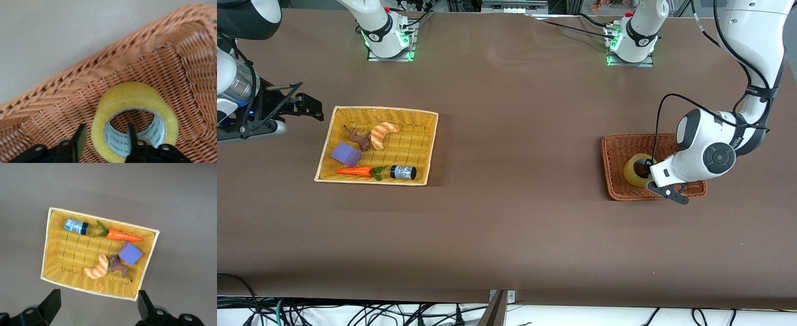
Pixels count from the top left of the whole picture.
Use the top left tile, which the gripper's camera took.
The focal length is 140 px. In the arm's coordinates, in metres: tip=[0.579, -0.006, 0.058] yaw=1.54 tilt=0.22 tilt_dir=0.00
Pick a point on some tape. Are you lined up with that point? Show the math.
Tape: at (133, 98)
Where the gripper would land: (106, 127)
Error right in the image ≈ 0.032 m
Error up in the image ≈ 0.039 m
Image right, in the arm's axes = (cos(yaw), sin(yaw)) = (cos(1.54), sin(1.54)) = (0.031, 1.000)
Image up, in the arm's axes = (-sin(yaw), cos(yaw)) = (-1.000, 0.031)
Move = error right * image right + error up * image up = 0.032 * (0.031, 1.000) + 0.039 * (-1.000, 0.031) = (-0.038, 0.033) m
Goal = tip + move = (0.579, -0.006) + (-0.038, 0.033) = (0.541, 0.027) m
Distance to move = sqrt((-0.038)^2 + 0.033^2) = 0.050 m
Lined up (within 0.02 m)? 0.050 >= 0.02, so no
